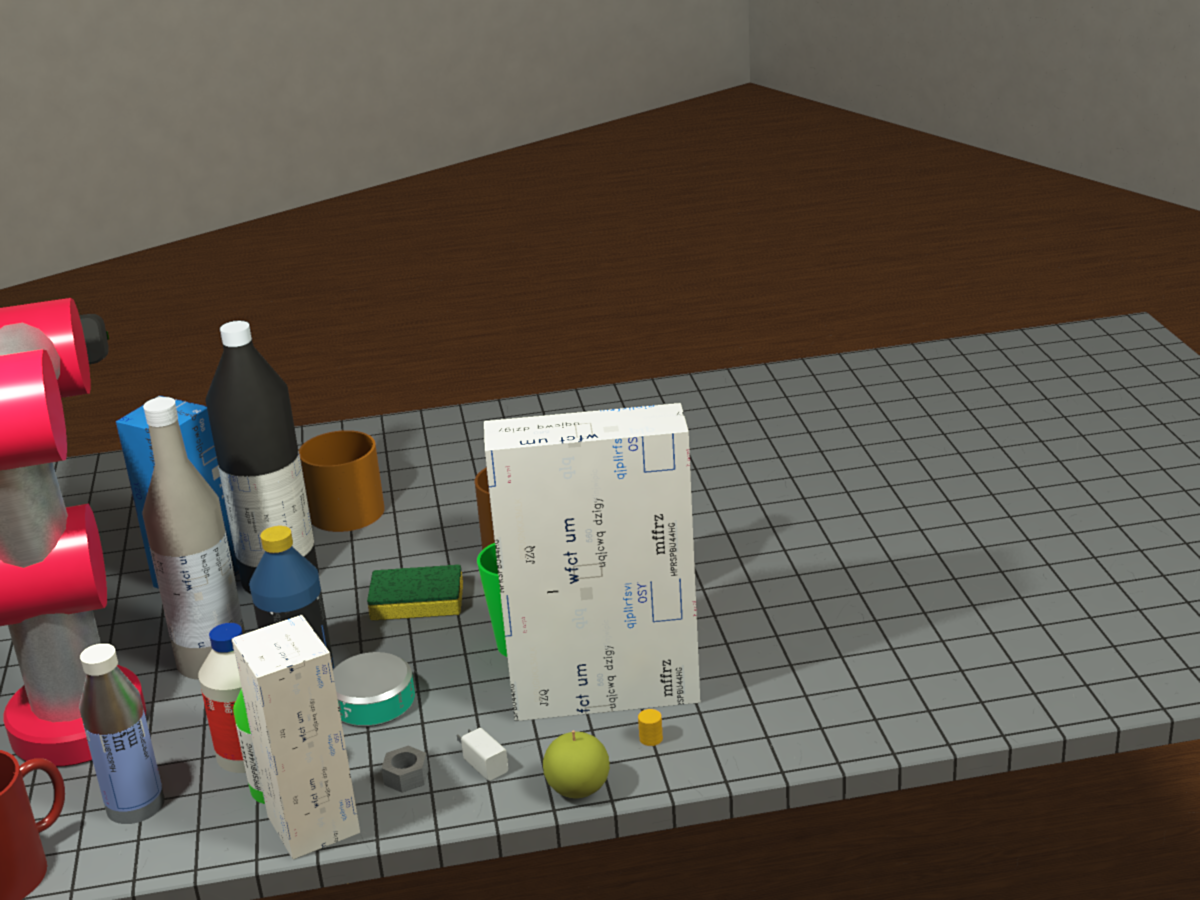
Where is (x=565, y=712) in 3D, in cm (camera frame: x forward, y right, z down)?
(161.9, -3.4, 25.7)

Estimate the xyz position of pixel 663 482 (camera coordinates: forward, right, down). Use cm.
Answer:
(150.8, 5.8, 3.0)

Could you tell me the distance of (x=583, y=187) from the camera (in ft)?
16.527

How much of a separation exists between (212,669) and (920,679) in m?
0.685

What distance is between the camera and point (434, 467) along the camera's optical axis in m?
2.095

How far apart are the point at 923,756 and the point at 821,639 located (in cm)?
20.9

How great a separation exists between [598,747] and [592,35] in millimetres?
4288

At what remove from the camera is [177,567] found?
165.2 cm

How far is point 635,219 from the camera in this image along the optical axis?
187.46 inches

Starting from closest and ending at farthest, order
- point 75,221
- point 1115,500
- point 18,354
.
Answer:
point 18,354 < point 1115,500 < point 75,221

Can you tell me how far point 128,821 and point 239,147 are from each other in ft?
11.873

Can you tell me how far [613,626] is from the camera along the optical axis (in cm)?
157.7

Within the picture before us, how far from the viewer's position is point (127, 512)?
2042 millimetres

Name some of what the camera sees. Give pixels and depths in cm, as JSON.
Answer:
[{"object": "sponge", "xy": [415, 592], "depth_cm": 179.0}]

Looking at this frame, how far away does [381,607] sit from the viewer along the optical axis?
1.784 m

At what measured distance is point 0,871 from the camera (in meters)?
1.418

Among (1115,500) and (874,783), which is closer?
(874,783)

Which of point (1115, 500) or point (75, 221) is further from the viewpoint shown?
point (75, 221)
